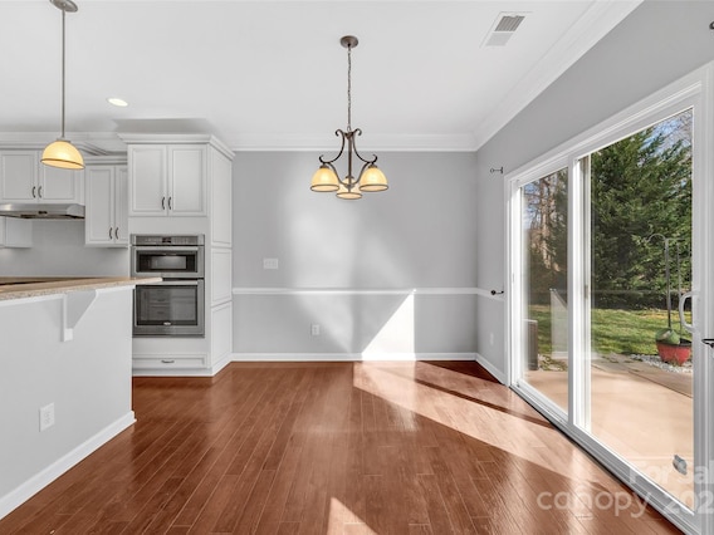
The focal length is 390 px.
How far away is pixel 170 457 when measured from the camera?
8.04 ft

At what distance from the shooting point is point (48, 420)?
2182mm

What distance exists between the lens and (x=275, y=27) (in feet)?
8.19

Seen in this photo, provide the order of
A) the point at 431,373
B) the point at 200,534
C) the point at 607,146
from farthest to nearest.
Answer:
the point at 431,373
the point at 607,146
the point at 200,534

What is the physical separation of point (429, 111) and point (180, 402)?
12.0ft

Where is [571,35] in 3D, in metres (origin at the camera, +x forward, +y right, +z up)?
(2.51, 1.40, 1.51)

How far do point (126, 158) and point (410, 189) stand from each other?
3.26 metres

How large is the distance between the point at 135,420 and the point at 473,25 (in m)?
3.77

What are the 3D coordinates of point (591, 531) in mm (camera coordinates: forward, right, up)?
(1770, 1077, -1215)

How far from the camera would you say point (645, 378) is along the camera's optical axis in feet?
7.02

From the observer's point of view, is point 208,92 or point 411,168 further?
point 411,168

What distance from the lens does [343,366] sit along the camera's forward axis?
4520 millimetres

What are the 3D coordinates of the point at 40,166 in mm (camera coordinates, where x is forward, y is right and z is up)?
(4218, -3463, 1110)

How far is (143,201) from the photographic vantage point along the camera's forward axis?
410 centimetres

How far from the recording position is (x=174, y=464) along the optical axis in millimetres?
2371

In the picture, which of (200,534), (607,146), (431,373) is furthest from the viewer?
(431,373)

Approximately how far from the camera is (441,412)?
315 cm

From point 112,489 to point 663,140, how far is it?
3.46 m

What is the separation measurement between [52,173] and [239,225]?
6.66 ft

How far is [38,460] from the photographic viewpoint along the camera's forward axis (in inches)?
82.8

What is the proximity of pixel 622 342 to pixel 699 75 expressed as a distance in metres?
1.43

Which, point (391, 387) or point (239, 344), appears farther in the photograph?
point (239, 344)

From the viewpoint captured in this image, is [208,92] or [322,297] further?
[322,297]
